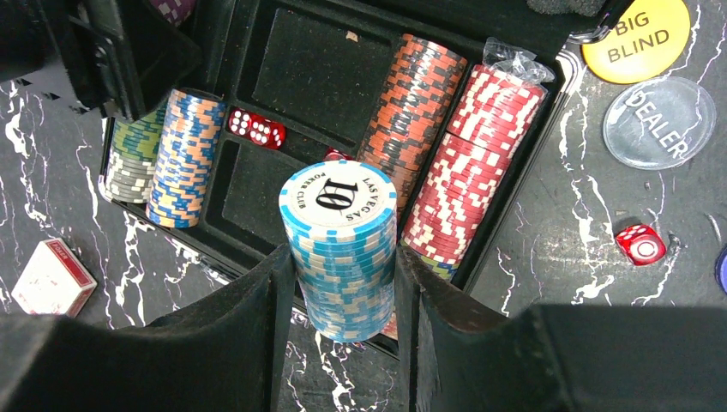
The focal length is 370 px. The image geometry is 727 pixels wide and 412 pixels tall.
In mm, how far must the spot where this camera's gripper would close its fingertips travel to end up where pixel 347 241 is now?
36

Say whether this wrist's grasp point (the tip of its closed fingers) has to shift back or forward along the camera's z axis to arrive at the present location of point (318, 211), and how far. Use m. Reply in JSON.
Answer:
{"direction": "back", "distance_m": 0.029}

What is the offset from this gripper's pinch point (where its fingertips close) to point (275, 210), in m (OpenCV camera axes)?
(-0.060, -0.017, 0.136)

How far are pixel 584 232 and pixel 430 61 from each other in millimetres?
140

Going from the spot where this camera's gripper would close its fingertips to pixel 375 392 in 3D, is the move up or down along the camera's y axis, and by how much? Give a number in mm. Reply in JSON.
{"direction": "down", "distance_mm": 128}

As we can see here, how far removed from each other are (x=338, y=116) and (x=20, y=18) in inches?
6.42

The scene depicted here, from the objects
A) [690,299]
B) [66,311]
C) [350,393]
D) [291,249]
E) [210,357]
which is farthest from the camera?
[66,311]

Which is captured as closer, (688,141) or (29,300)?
(688,141)

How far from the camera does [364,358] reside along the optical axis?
0.29 m

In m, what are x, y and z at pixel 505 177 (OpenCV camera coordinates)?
(0.080, -0.018, 0.210)

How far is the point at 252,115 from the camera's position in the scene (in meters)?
0.26

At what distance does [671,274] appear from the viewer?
0.710 feet

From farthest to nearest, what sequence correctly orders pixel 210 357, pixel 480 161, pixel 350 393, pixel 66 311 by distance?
pixel 66 311
pixel 350 393
pixel 480 161
pixel 210 357

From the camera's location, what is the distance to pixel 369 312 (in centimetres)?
14.4

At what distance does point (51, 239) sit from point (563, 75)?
0.47 meters

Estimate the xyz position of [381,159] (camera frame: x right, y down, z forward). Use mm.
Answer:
(9, -29, 211)

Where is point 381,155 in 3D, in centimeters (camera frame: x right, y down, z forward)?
(1.0, -3.0, 21.0)

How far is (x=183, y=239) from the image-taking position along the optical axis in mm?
280

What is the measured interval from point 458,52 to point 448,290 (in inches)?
5.86

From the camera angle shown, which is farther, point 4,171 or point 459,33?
point 4,171

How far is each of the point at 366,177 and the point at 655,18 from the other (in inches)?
7.41

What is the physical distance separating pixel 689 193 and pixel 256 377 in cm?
24.4

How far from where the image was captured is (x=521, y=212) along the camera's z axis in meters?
0.24

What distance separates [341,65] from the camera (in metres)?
0.25

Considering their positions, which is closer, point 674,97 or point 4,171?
point 674,97

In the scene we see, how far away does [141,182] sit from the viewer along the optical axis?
280 millimetres

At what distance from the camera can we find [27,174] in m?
0.38
